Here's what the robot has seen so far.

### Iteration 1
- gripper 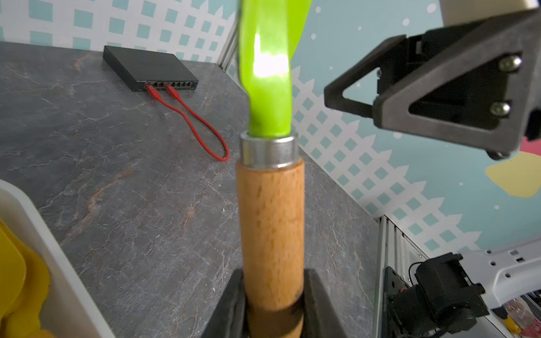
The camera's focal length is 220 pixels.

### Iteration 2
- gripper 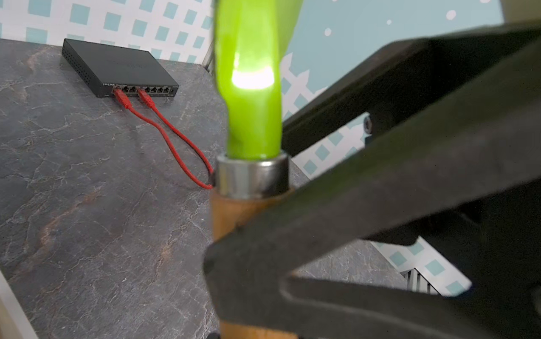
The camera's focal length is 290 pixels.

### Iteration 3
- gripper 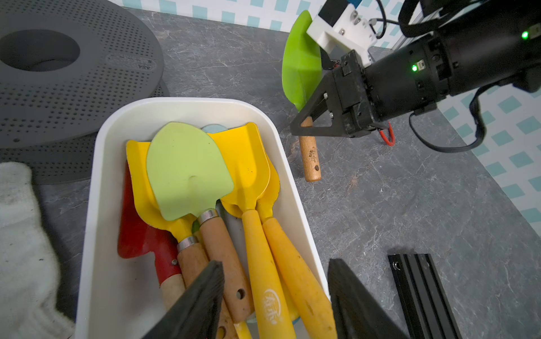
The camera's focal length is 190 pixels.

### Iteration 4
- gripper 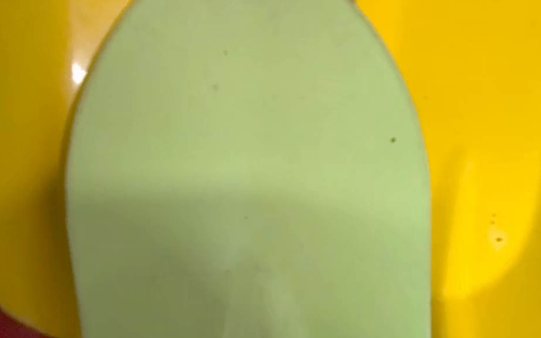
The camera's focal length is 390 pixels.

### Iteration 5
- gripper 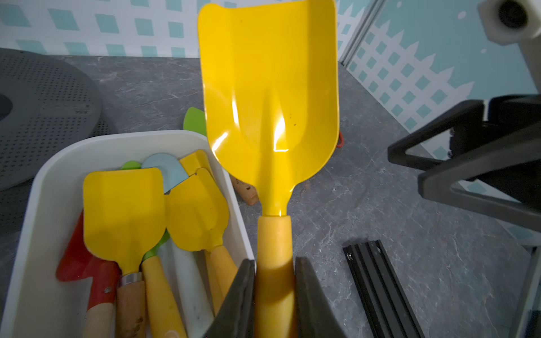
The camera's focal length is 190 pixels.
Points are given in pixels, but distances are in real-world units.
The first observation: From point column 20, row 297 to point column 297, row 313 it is 21.4 centimeters.
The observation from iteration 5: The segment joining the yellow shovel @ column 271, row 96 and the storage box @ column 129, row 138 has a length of 19.0 centimeters.
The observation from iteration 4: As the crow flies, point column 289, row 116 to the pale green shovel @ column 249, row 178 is 1.4 centimeters.
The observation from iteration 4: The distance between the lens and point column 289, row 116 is 7.9 centimeters.
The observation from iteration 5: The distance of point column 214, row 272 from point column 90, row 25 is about 47.4 centimeters.
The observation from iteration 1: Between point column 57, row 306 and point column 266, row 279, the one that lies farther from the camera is point column 57, row 306.
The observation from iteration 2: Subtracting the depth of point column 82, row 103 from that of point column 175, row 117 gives 12.2 centimeters.
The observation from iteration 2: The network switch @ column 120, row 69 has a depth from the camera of 47.2 centimeters.
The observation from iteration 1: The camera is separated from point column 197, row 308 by 25.1 centimeters.
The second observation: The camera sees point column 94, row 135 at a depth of 37.2 centimeters.
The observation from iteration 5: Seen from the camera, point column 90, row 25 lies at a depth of 35.2 centimeters.
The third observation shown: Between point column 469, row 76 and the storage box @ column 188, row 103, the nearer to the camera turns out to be point column 469, row 76.
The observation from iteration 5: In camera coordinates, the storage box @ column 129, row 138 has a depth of 20.7 centimeters.
